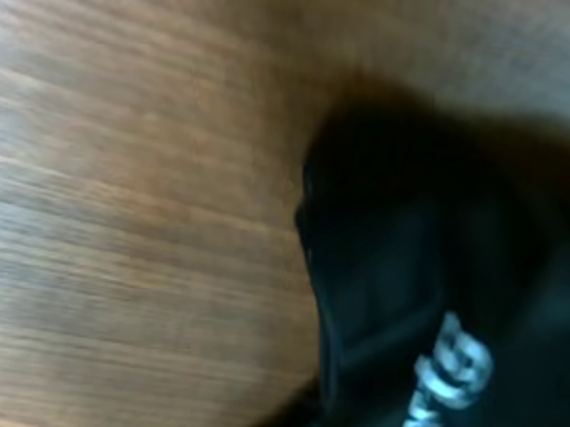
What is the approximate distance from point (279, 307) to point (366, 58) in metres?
0.053

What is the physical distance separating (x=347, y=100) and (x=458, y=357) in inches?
1.92

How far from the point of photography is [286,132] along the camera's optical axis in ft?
0.356

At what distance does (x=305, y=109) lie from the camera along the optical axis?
0.107 m

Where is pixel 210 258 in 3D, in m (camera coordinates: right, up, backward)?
(-0.014, -0.009, -0.119)

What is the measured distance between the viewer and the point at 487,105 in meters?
0.111

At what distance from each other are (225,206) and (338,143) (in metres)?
0.023

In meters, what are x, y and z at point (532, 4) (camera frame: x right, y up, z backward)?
(0.041, 0.034, -0.103)

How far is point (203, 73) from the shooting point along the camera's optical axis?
0.101m

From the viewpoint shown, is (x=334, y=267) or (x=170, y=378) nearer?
(x=334, y=267)

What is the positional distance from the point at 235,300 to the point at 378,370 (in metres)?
0.033

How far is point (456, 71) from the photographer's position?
0.352 feet

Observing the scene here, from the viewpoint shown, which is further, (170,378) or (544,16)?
(170,378)

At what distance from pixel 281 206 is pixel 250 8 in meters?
0.035

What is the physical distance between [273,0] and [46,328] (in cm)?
7.6

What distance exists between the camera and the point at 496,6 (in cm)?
10.3

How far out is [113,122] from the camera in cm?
10.3

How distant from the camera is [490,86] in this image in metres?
0.110

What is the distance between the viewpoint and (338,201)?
109 mm

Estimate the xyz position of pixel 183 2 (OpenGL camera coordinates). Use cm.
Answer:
(-1.5, 3.1, -9.6)
